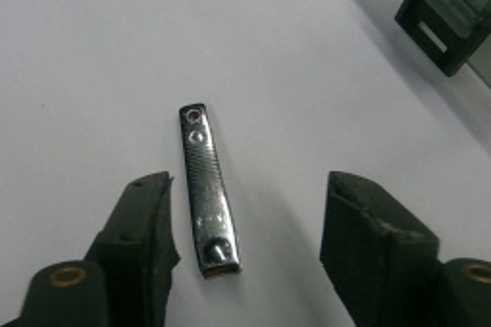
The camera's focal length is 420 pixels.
1. Jaw opening for the small metal nail clipper? Round it.
1 cm.
